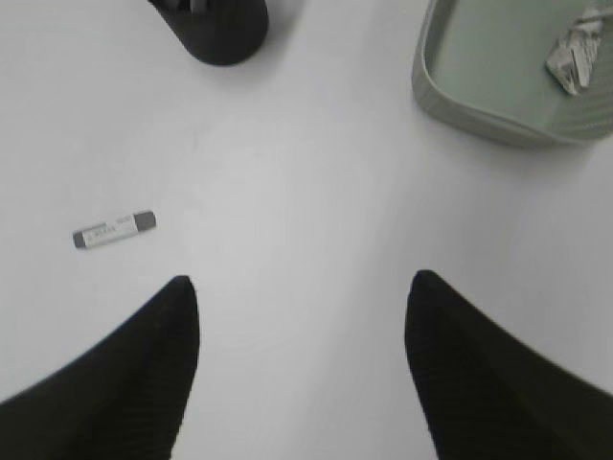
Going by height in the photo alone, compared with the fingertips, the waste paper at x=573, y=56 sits higher.
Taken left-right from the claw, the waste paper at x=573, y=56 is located 21.6 cm to the right.
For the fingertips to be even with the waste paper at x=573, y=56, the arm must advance 28.3 cm.
